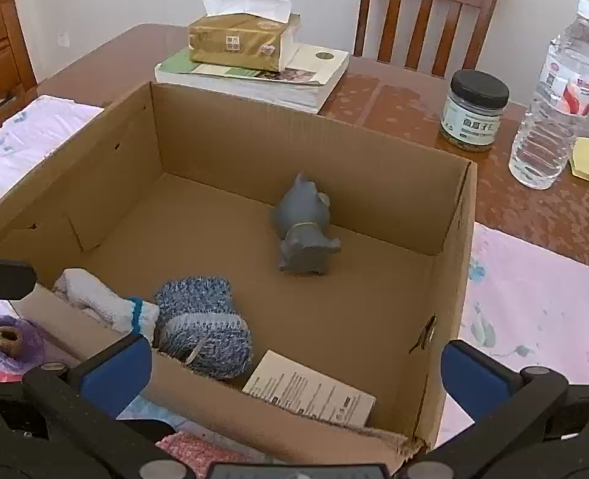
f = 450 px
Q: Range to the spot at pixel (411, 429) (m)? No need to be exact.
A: Approx. 0.21 m.
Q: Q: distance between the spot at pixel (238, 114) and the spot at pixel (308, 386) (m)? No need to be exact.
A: Approx. 0.22 m.
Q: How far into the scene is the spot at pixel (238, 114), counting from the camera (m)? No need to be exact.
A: Approx. 0.36 m.
